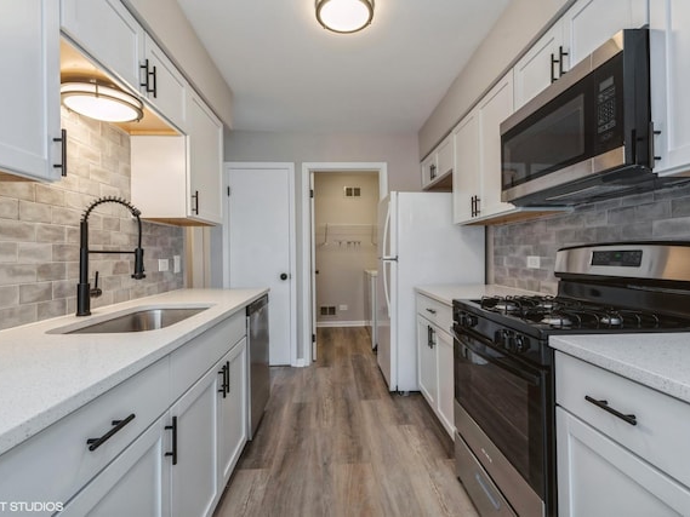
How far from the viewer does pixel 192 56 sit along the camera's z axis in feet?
6.66

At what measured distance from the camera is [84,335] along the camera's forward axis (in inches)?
43.9

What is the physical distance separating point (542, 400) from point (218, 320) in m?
1.21

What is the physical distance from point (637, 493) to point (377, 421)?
5.82 ft

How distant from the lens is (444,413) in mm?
2137

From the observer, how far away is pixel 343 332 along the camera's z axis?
512 cm

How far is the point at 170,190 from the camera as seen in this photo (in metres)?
1.99

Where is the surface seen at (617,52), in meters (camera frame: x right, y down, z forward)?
(0.82, -0.62, 1.05)

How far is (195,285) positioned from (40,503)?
2974 millimetres

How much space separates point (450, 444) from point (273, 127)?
121 inches

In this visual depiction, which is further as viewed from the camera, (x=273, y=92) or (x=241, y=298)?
(x=273, y=92)

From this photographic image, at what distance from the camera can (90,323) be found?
144cm

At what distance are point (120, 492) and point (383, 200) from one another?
8.60 feet

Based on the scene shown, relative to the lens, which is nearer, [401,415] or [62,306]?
[62,306]

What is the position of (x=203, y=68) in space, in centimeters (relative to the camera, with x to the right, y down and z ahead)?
(-87, -117, 220)

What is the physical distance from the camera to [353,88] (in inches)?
108

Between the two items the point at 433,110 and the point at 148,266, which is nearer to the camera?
the point at 148,266

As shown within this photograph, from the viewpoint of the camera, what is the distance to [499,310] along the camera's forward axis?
1415mm

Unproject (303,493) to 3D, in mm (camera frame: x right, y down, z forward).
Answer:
(-195, 1125, 1704)

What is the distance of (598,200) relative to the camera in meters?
1.58

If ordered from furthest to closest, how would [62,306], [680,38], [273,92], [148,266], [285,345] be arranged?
[285,345] > [273,92] > [148,266] > [62,306] > [680,38]

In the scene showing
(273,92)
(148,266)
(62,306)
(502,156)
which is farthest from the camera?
(273,92)

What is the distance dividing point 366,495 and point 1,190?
6.22 feet
